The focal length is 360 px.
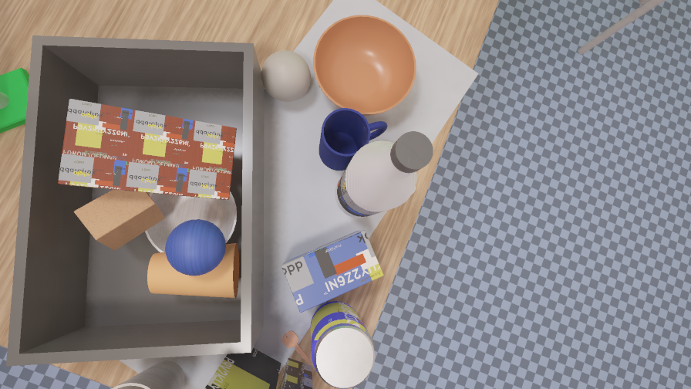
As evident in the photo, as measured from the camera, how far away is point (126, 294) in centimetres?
51.7

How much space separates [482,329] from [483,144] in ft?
2.228

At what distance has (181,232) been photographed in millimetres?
402

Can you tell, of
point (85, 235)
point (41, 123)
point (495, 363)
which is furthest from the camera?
point (495, 363)

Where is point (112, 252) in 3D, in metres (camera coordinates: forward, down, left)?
(0.522, 0.085, 0.339)

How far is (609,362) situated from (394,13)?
1.470 meters

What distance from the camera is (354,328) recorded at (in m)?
0.409

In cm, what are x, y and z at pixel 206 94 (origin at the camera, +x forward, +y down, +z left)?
(56.2, -15.7, 21.9)

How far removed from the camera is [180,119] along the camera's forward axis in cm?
42.8

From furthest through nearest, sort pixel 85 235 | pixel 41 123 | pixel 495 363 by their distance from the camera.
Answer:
pixel 495 363
pixel 85 235
pixel 41 123

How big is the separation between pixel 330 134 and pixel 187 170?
231 millimetres

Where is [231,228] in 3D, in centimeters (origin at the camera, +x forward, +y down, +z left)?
(51.6, 5.0, 16.4)

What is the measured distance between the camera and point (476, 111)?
4.523 feet

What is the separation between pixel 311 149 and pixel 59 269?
1.218ft

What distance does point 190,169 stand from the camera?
431 mm

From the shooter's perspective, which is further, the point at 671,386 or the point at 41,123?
the point at 671,386

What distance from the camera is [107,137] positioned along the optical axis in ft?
1.299

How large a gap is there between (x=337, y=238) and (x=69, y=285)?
0.368 metres

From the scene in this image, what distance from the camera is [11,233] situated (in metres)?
0.514

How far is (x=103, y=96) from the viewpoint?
1.789 ft

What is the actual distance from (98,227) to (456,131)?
1.214m

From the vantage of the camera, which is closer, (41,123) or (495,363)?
(41,123)
